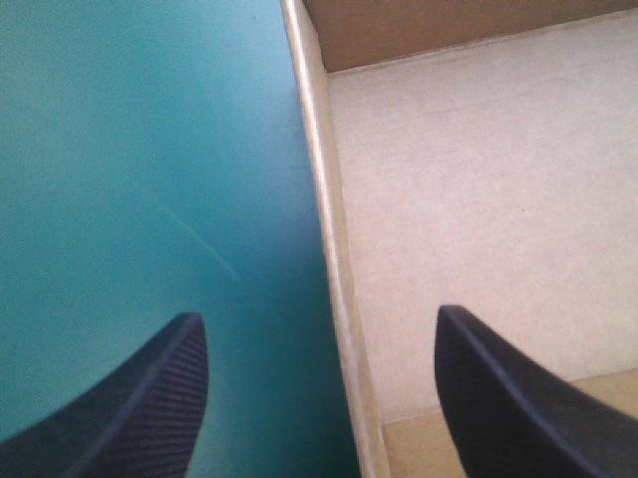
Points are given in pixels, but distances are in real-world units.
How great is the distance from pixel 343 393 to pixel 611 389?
0.120 m

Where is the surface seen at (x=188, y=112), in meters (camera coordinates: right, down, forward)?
(-0.065, -0.053, 0.254)

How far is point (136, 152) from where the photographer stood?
0.836 feet

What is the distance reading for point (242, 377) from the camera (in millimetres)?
248

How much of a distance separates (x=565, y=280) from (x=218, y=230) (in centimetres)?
17.2

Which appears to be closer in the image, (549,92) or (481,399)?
(481,399)

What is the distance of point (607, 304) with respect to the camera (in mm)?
238

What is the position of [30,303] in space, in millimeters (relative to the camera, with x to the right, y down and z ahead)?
(-147, 46, 257)

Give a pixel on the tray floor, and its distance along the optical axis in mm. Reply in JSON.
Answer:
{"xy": [478, 179], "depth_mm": 243}

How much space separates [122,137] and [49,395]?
138 mm

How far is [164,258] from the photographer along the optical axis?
25.3cm

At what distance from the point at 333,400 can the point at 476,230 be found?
0.359 ft

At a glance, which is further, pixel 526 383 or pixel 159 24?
pixel 159 24

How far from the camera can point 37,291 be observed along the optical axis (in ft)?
0.844

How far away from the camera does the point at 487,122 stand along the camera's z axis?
0.798 ft

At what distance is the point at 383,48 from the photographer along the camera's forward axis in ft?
0.749

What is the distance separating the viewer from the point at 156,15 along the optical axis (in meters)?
0.255

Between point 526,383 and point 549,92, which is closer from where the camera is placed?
point 526,383
